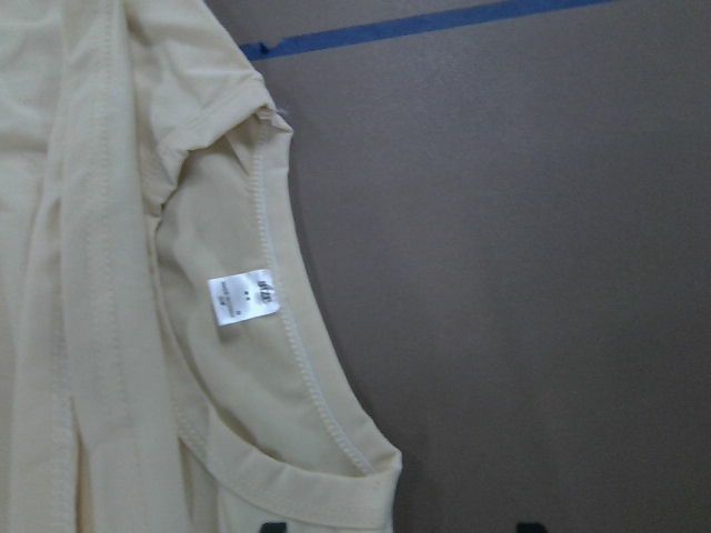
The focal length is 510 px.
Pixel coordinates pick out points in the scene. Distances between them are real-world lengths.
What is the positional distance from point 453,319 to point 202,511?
4.96 inches

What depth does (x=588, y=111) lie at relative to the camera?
242 mm

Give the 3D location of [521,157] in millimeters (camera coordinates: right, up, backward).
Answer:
(76, 50, -237)

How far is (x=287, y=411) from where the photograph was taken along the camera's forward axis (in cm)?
20.8

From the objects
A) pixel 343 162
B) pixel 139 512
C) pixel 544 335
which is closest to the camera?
pixel 139 512

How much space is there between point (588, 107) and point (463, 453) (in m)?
0.168

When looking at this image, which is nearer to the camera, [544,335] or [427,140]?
[544,335]

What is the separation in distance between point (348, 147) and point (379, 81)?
1.48 inches

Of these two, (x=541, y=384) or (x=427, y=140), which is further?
(x=427, y=140)

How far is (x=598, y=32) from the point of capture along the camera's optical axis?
0.252 meters

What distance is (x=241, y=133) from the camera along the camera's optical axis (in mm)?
240

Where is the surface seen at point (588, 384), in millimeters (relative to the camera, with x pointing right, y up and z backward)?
(95, -49, -211)

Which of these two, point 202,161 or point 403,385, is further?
point 202,161

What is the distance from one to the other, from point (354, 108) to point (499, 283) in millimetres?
106

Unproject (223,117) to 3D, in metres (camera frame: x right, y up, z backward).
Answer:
(-0.061, 0.068, -0.235)

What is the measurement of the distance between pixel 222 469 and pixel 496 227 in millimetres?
153

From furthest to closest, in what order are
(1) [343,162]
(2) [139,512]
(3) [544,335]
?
(1) [343,162], (3) [544,335], (2) [139,512]

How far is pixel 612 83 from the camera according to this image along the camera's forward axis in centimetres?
24.5

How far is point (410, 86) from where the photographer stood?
0.248 meters

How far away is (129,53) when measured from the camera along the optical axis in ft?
0.800

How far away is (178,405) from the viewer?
20.9cm

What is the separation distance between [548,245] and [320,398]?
11.8 cm

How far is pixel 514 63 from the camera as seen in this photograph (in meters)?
0.249
